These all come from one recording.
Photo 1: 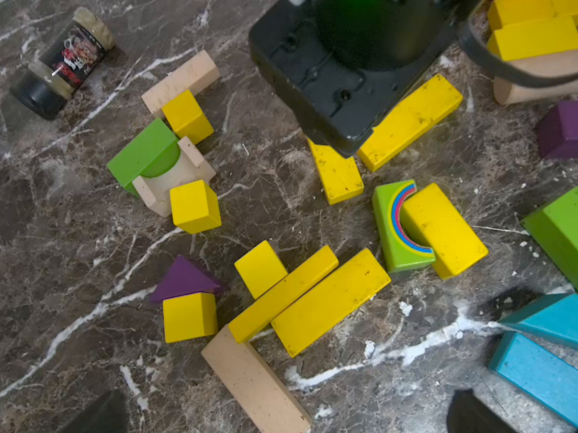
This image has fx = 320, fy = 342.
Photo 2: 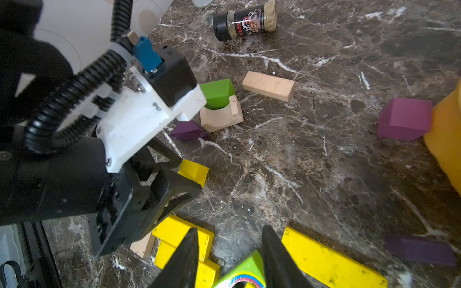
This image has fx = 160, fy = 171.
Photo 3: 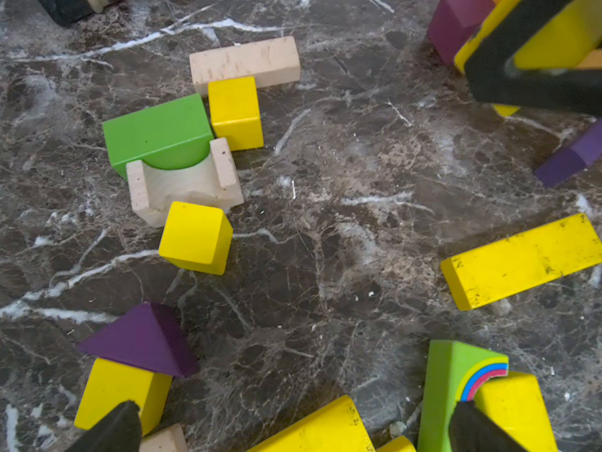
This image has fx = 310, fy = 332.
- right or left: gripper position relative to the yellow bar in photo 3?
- left
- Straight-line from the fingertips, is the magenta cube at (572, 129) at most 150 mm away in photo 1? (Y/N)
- N
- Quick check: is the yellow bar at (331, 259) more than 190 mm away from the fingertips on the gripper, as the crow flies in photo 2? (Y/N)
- N
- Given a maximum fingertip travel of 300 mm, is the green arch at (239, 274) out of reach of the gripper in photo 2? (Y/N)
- N
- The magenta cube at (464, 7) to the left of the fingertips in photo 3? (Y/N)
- N
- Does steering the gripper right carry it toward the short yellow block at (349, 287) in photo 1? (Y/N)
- Y
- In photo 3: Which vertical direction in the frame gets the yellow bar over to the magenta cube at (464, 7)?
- up
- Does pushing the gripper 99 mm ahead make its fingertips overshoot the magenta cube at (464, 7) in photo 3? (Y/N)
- N
